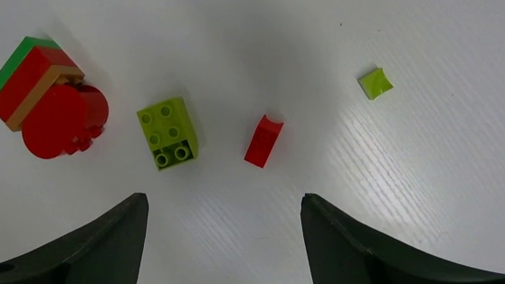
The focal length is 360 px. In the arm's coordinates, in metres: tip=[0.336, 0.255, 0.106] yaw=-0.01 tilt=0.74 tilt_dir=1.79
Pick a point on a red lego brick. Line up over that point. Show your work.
Red lego brick: at (269, 130)
Spot straight below the gripper: (257, 156)
Gap right in the image ≈ 0.009 m
Gap up in the image ≈ 0.019 m
Image right, in the arm's axes = (cos(yaw), sin(yaw)) = (cos(-0.01), sin(-0.01)) = (1.000, -0.010)
Image up, in the arm's axes = (-sin(yaw), cos(yaw)) = (0.010, 1.000)
Move = gap right · image right + gap up · image up = 0.009 · (1.000, -0.010) + 0.019 · (0.010, 1.000) = (0.009, 0.019) m
Target = tip + move = (0.336, 0.255) + (0.009, 0.019) = (0.345, 0.274) m
Length of the move = √(0.009² + 0.019²) = 0.021 m
Lined up to begin with (within 0.02 m)? 0.021 ≥ 0.02, so no
